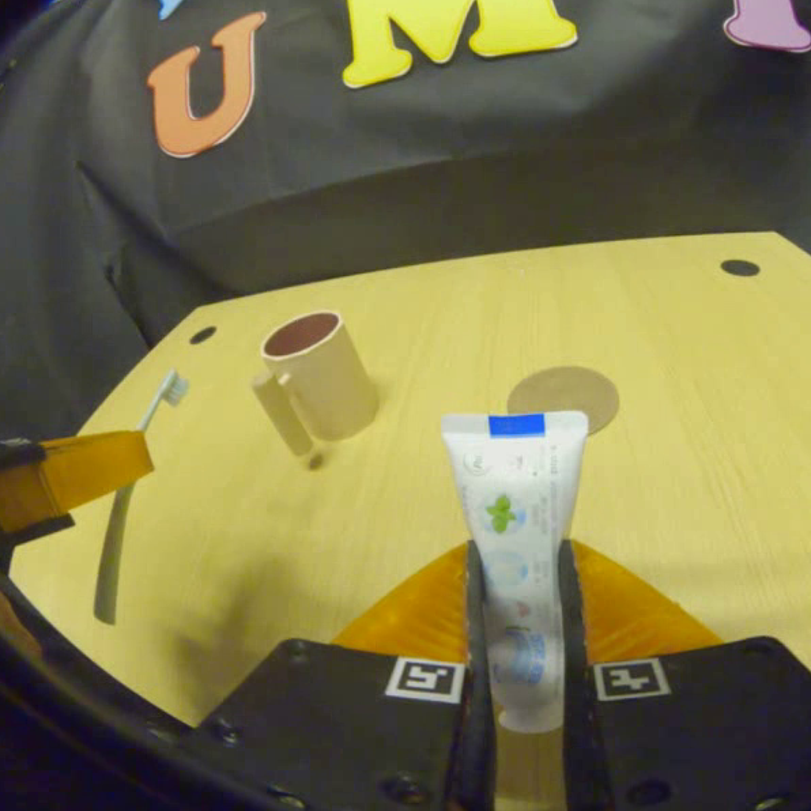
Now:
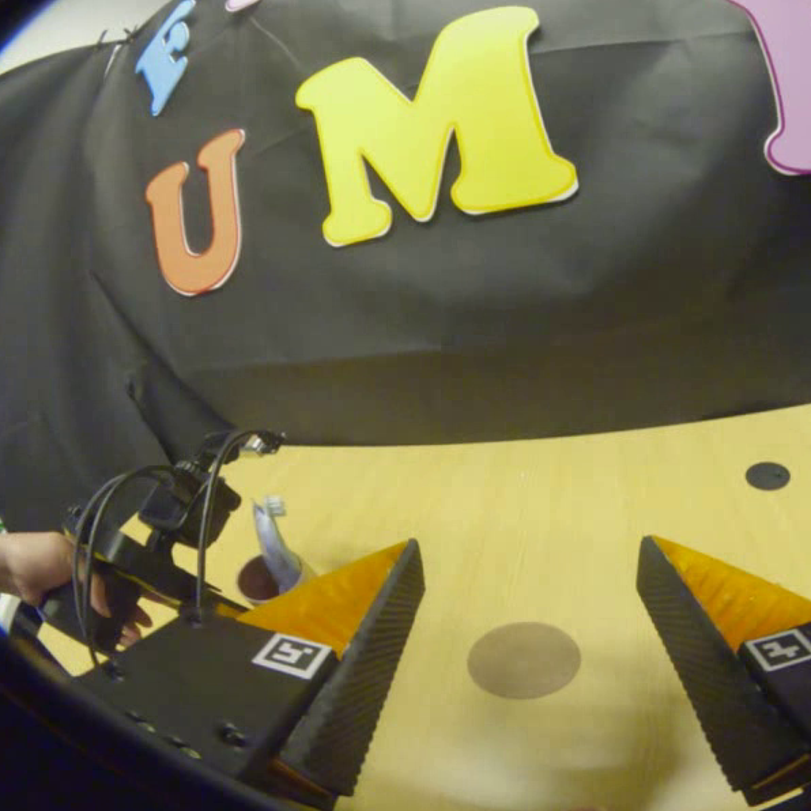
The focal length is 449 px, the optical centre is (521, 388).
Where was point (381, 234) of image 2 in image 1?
[401, 74]
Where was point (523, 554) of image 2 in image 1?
[538, 313]
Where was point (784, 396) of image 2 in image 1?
[742, 223]
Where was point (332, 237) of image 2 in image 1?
[352, 80]
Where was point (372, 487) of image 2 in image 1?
[378, 294]
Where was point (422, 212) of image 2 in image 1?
[441, 56]
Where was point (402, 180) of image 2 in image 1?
[425, 34]
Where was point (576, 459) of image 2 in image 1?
[569, 257]
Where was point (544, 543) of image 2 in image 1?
[556, 304]
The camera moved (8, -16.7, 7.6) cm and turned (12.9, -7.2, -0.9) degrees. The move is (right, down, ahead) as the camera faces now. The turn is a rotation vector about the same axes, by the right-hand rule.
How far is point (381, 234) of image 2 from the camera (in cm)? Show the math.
Same point in image 1: (401, 74)
Lens distortion: too large to triangulate
Estimated depth ≈ 54.5 cm
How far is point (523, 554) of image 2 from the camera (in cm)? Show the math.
Same point in image 1: (538, 313)
Lens distortion: too large to triangulate
Estimated depth ≈ 41.3 cm
